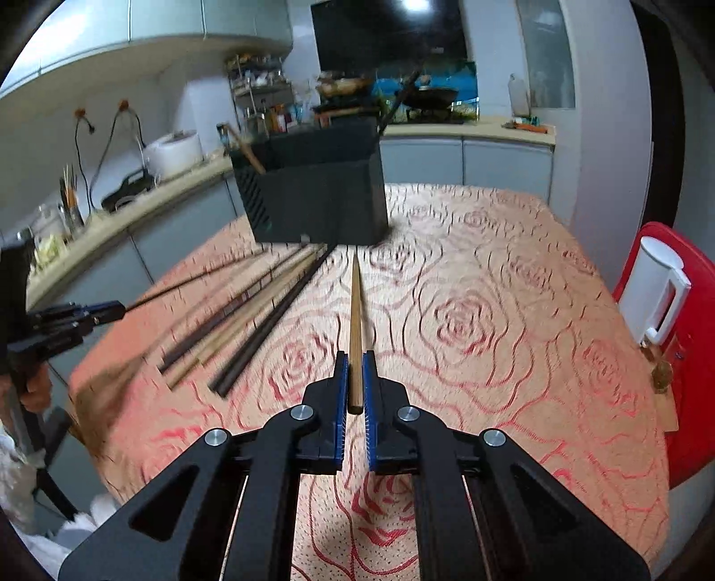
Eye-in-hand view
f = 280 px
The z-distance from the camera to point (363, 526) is 11 centimetres.
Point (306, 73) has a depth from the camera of 135 centimetres.
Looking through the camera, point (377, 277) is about 30 centimetres away.
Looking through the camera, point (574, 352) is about 18 centimetres away.
